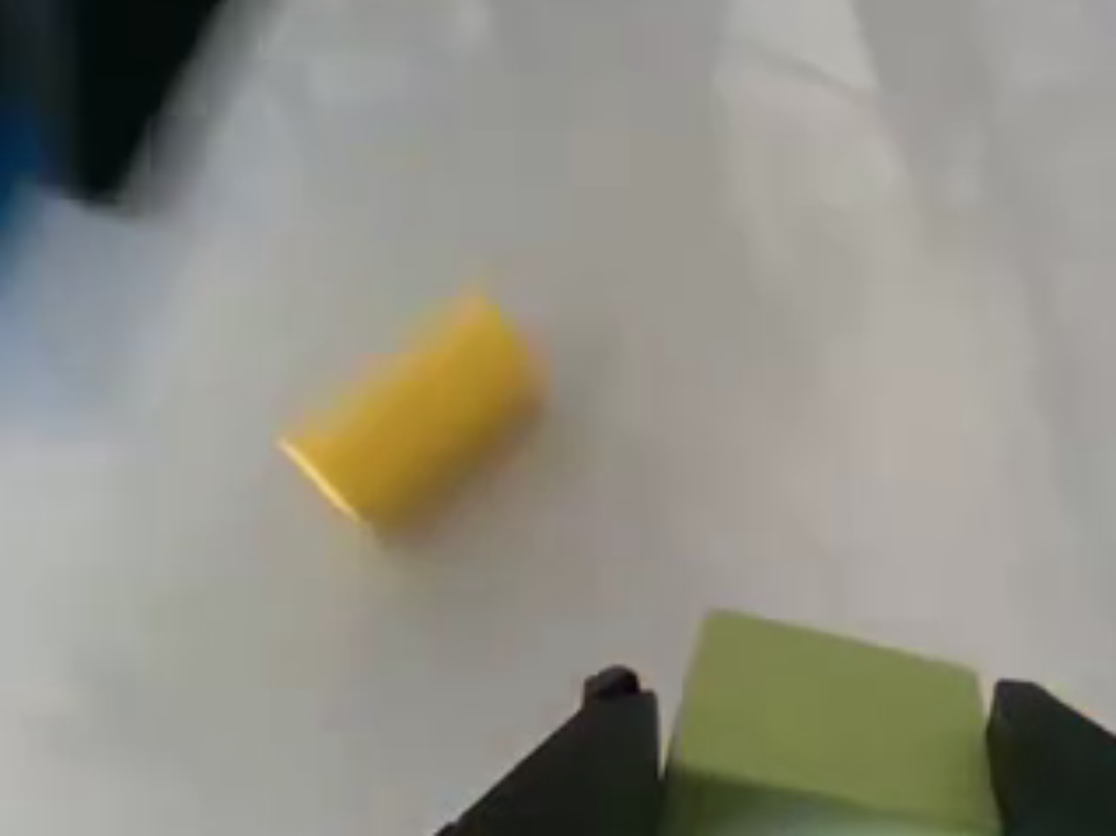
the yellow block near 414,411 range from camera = 11.8 in
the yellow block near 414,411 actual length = 2.6 in
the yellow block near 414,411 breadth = 1.4 in
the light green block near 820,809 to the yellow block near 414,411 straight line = 9.0 in
